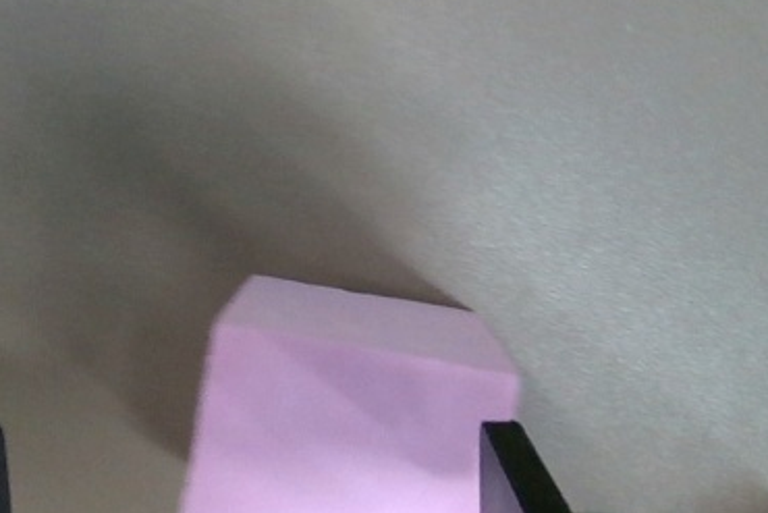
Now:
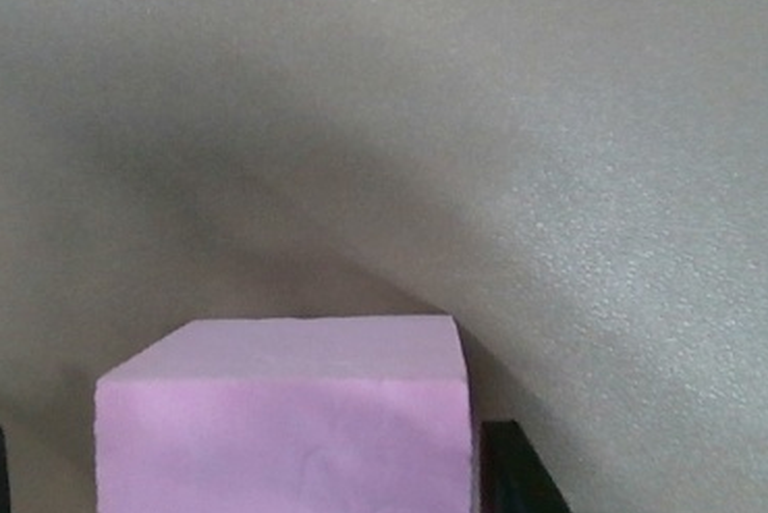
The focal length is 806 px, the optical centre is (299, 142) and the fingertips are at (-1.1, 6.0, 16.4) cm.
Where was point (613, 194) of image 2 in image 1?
[577, 197]
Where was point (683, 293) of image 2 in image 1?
[625, 284]
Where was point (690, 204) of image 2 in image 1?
[638, 211]
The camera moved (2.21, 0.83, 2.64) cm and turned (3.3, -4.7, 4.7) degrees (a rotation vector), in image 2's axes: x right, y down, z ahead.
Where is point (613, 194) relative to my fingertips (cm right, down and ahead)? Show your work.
Match in image 1: (577, 197)
Lens distortion: small
With the camera's turn undone = (577, 197) rotated by (-3.3, 4.7, -4.7) degrees = (661, 220)
Parallax in x = 661 - 613 = 48 px
Pixels from centre = 661 - 299 = 362 px
Depth = (focal length * move right - pixels from centre * move ahead) / parallax = (806 * 2.21 - 362 * 2.64) / 48 = (1781.26 - 955.68) / 48 = 825.58 / 48 = 17.2 cm
Right of the camera = (x - centre x) * depth / focal length = (613 - 299) * 17.2 / 806 = 6.7 cm
Down from the camera = (y - centre y) * depth / focal length = (194 - 142) * 17.2 / 806 = 1.1 cm
Offset = (right, down, depth) - fingertips = (6.7, 1.1, 17.2) - (-1.1, 6.0, 16.4) = (7.8, -4.9, 0.8) cm
Is that point where the fingertips would close? no
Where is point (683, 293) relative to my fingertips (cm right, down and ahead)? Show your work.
Match in image 1: (625, 284)
Lens distortion: small
With the camera's turn undone = (625, 284) rotated by (-3.3, 4.7, -4.7) degrees = (722, 307)
Parallax in x = 722 - 683 = 39 px
Pixels from centre = 722 - 299 = 423 px
Depth = (focal length * move right - pixels from centre * move ahead) / parallax = (806 * 2.21 - 423 * 2.64) / 39 = (1781.26 - 1116.72) / 39 = 664.54 / 39 = 17.0 cm
Right of the camera = (x - centre x) * depth / focal length = (683 - 299) * 17.0 / 806 = 8.1 cm
Down from the camera = (y - centre y) * depth / focal length = (293 - 142) * 17.0 / 806 = 3.2 cm
Offset = (right, down, depth) - fingertips = (8.1, 3.2, 17.0) - (-1.1, 6.0, 16.4) = (9.2, -2.8, 0.6) cm
Is that point where the fingertips would close? no
